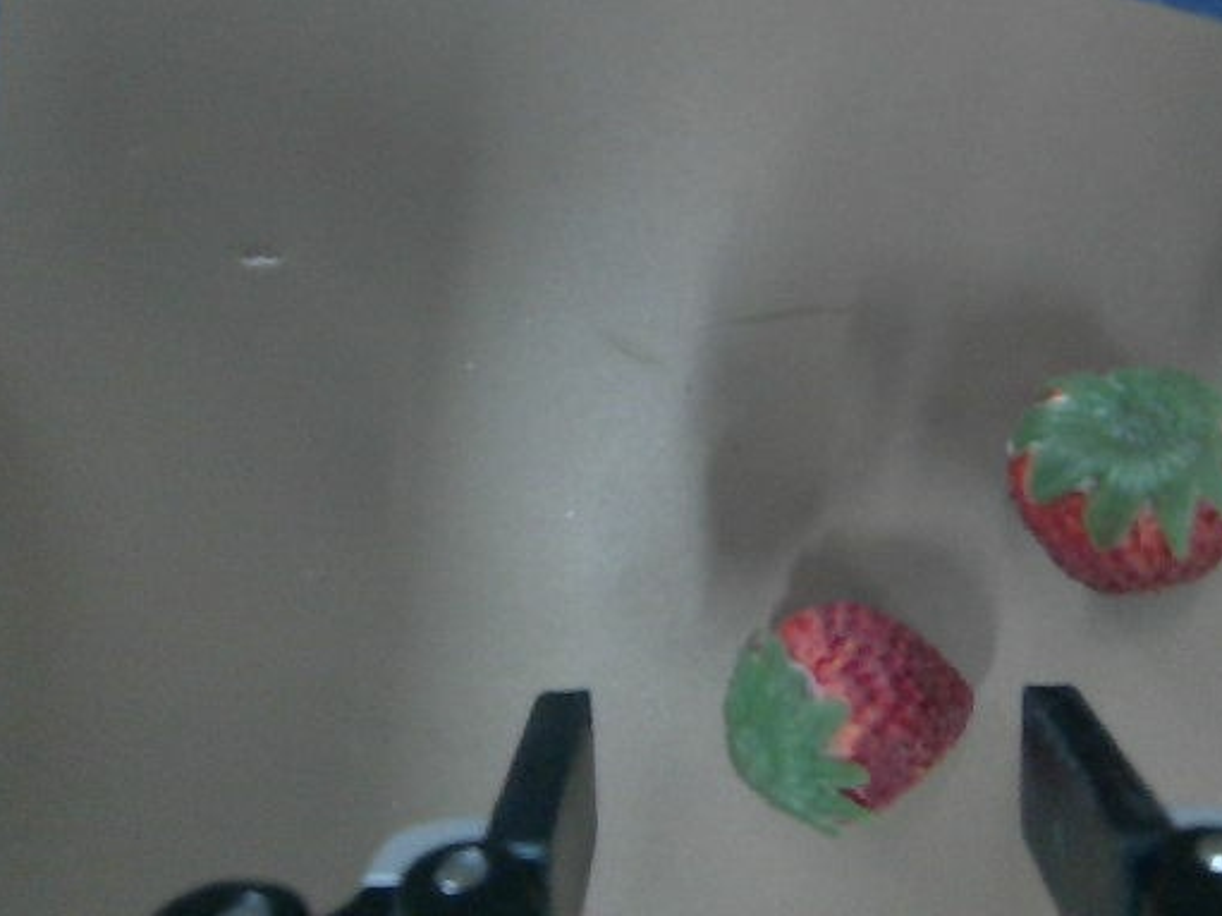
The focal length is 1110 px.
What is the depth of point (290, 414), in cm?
17.8
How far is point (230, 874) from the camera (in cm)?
20.6
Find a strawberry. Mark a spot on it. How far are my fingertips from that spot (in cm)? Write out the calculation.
Where the fingertips would meet: at (805, 745), depth ≈ 16.0 cm
Strawberry: at (842, 711), depth ≈ 15.8 cm
Ahead = object depth - fingertip depth = 15.8 - 16.0 = -0.2 cm
Right of the fingertips ≈ 0.5 cm
Down from the fingertips ≈ -0.6 cm
Distance = √(ahead² + right² + down²) = √((-0.2)² + 0.5² + (-0.6)²) = 0.8 cm
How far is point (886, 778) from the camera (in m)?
0.157
